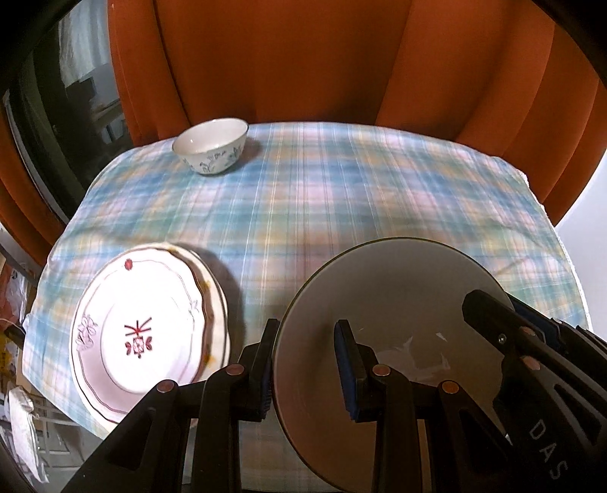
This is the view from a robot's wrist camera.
What is the depth value of pixel x=225, y=281? 23.9cm
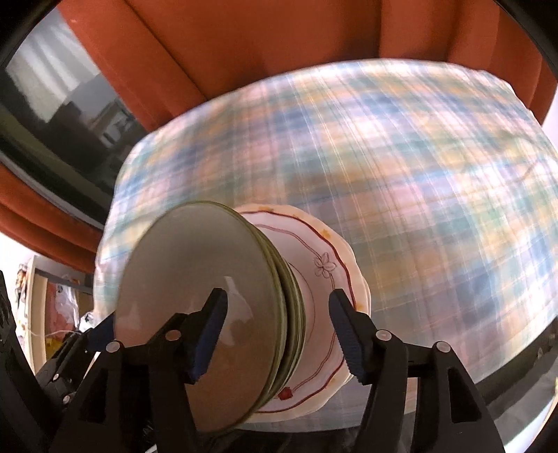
What is the depth value of pixel x=194, y=98? 39.6cm
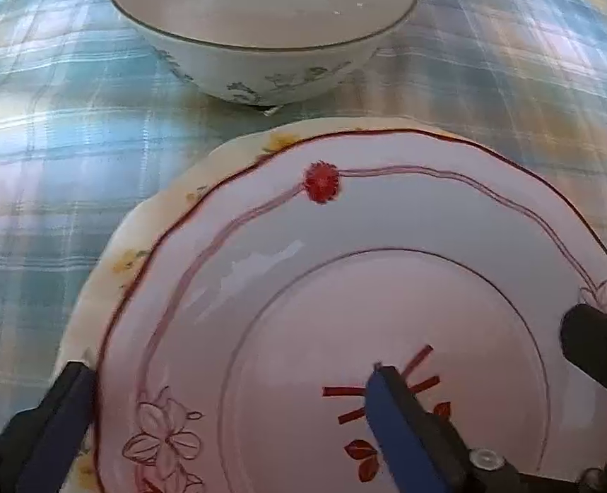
What is the depth value of pixel x=283, y=474? 11.8cm
